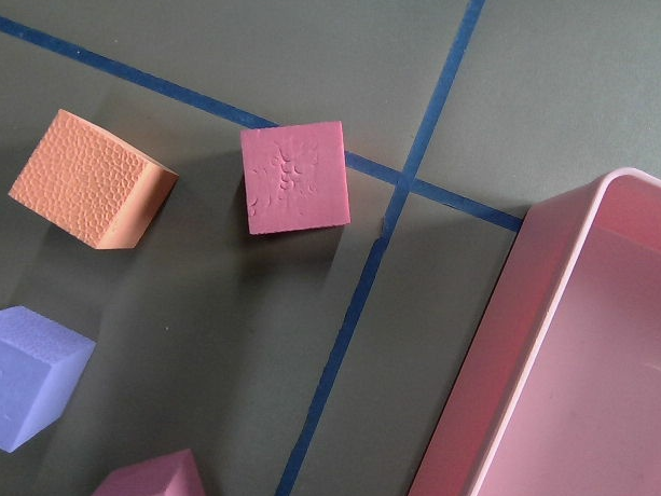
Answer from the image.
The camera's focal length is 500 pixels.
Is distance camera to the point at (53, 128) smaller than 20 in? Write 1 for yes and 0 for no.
1
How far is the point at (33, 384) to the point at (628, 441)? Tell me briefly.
The straight-line distance between the point at (33, 384) and the point at (628, 441) is 15.8 in.
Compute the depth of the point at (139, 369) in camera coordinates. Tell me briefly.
The distance from the camera to the point at (139, 369) is 14.0 in.
